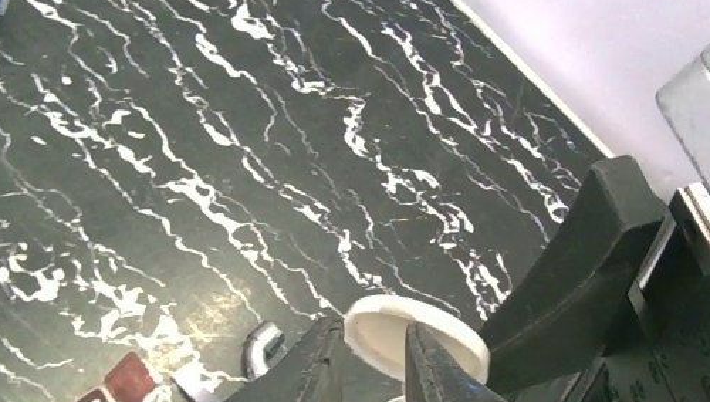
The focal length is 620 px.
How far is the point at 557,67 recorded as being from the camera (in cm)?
72.6

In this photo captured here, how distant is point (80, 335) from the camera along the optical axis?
0.416 meters

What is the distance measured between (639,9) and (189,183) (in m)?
0.488

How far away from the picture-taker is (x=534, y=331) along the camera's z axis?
17.4 cm

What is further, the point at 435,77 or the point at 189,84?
the point at 435,77

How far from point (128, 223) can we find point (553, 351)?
36.2 centimetres

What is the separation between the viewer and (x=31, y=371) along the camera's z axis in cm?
39.6

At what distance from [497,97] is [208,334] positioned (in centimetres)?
41.1

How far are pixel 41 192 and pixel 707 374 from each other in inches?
17.47

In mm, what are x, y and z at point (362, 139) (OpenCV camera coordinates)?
(8, -56, 583)

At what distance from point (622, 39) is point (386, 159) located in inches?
12.14

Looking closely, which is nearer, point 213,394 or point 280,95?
point 213,394

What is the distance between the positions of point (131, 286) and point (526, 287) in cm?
34.1

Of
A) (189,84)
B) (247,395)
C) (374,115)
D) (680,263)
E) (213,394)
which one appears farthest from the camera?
(374,115)

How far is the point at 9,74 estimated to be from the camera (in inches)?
19.21

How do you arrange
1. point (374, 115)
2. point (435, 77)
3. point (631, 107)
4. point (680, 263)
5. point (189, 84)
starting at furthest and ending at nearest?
point (631, 107), point (435, 77), point (374, 115), point (189, 84), point (680, 263)

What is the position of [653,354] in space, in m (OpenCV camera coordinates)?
(0.084, 0.043, 0.165)

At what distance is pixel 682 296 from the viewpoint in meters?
0.148

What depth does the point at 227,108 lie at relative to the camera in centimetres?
54.5

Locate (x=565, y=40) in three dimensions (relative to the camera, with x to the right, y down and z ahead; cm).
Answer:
(24.4, -18.4, 71.6)

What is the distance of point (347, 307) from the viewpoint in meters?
0.496

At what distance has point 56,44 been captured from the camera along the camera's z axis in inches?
20.26

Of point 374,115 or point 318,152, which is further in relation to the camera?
point 374,115
